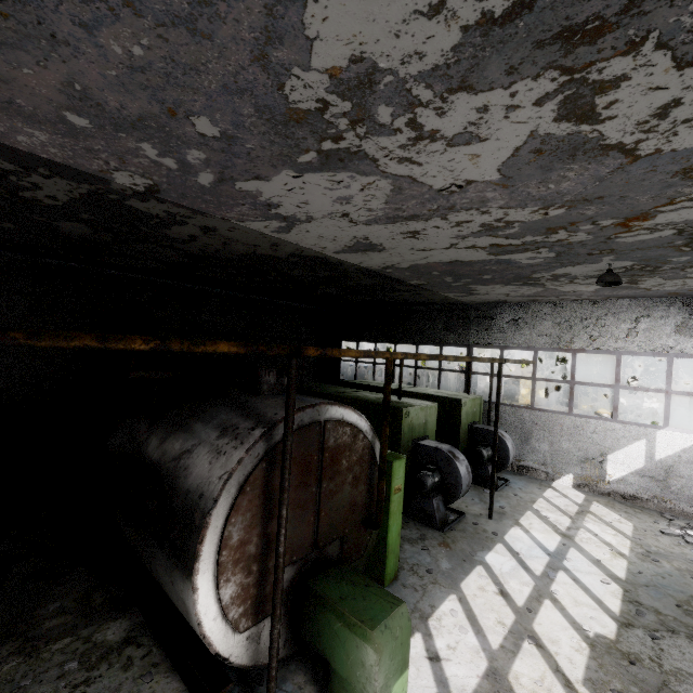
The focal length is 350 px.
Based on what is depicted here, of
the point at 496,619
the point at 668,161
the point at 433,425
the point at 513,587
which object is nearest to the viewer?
the point at 668,161

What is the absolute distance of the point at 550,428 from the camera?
1330 centimetres

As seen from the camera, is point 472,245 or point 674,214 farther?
point 472,245

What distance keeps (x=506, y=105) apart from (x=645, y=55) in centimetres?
98

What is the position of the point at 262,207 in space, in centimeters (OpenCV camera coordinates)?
(-145, -240, 598)

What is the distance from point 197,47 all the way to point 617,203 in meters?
5.55

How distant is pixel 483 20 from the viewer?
240cm

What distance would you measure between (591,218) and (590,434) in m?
9.94

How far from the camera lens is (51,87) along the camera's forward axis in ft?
11.0

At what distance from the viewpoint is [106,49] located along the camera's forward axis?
2855 millimetres

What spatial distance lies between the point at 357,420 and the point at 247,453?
2103 millimetres

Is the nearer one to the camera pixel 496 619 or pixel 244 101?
pixel 244 101

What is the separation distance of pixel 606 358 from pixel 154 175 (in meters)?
21.5

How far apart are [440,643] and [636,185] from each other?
23.7 ft

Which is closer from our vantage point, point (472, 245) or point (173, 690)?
point (173, 690)

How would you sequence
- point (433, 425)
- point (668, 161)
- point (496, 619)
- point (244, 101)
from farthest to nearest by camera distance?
point (433, 425)
point (496, 619)
point (668, 161)
point (244, 101)

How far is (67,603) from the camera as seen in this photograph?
581 cm

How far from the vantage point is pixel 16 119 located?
3.91m

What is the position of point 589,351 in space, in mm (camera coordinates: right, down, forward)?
(8863, 178, 12633)

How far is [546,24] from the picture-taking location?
2400 mm

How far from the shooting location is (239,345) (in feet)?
12.0

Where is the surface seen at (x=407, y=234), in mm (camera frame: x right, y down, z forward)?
(1215, -2225, 6879)

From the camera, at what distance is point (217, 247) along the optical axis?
878 centimetres
